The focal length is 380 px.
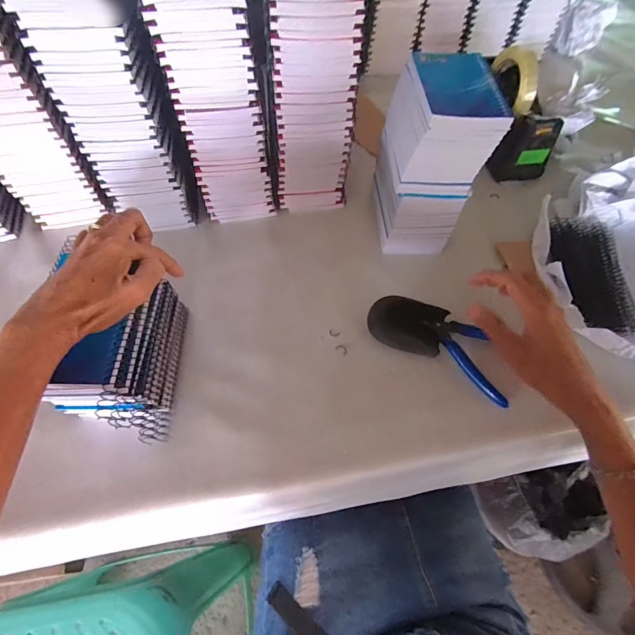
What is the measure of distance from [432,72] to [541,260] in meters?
0.255

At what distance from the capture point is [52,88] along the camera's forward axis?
36.2cm

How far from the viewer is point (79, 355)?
30.3 cm

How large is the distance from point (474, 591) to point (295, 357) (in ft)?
1.139

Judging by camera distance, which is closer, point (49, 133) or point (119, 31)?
point (119, 31)

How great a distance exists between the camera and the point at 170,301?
1.307 ft

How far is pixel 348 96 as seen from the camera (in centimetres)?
41.5

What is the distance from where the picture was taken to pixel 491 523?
80.1 centimetres

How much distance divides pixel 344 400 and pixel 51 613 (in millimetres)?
512

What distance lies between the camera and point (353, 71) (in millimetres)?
393

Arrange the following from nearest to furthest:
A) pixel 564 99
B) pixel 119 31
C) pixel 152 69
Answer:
1. pixel 119 31
2. pixel 152 69
3. pixel 564 99

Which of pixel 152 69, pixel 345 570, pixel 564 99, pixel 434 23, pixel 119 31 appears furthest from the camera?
pixel 434 23

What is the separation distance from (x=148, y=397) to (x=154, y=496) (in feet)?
0.304

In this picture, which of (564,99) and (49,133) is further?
(564,99)

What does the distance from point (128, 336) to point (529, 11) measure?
33.81 inches

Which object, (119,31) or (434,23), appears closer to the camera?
(119,31)

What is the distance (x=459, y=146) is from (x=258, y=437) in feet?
1.176

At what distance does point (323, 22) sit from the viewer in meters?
0.358

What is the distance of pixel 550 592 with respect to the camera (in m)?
0.922

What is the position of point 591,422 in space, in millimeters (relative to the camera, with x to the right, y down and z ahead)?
(228, 87, 313)

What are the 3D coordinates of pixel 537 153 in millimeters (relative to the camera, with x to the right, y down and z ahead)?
(311, -233, 532)

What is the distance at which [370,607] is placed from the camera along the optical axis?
42.2 cm

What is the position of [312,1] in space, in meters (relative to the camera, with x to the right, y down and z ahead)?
(-0.005, -0.289, 0.343)
